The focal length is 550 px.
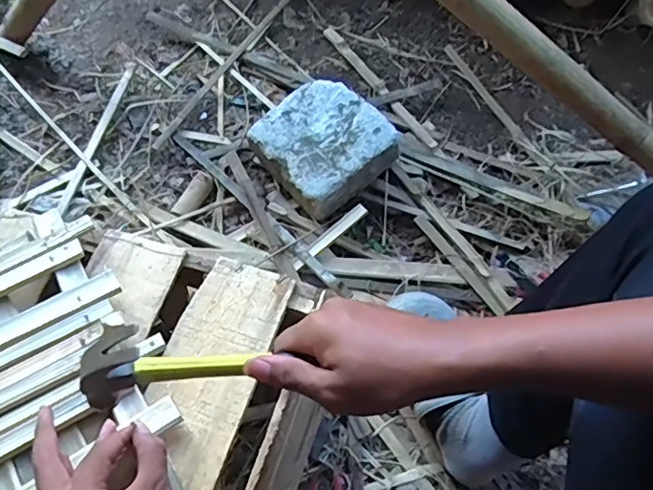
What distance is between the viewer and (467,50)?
45.78 inches

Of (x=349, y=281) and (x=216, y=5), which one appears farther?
(x=216, y=5)

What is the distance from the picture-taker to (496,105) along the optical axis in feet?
3.624

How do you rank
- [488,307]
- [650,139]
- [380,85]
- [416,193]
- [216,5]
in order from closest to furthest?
[650,139] < [488,307] < [416,193] < [380,85] < [216,5]

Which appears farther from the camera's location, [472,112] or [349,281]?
[472,112]

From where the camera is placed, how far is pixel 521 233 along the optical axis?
0.962m

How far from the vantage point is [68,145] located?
1021 mm

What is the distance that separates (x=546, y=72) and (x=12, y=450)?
737 millimetres

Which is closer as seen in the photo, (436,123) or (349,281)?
(349,281)

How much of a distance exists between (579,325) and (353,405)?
14.7cm

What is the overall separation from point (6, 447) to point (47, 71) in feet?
2.995

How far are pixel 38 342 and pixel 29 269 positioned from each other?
7.6 centimetres

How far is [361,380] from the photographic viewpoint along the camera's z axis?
0.358m

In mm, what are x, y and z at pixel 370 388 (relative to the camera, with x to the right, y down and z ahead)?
(28, 92, 358)

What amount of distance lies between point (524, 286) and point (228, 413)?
58.6 cm

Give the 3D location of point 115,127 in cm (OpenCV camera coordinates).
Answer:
(-40.6, -22.7, 104.5)

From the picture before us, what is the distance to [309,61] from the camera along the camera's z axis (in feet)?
3.868

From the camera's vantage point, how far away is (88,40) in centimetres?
116.5

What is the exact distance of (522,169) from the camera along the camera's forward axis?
3.335ft

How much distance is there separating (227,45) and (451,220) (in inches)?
22.60

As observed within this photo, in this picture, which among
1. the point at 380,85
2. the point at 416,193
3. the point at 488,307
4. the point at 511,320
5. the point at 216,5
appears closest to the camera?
the point at 511,320

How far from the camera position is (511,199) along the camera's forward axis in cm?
97.4

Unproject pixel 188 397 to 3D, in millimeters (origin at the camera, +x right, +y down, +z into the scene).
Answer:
(-123, 137, 485)
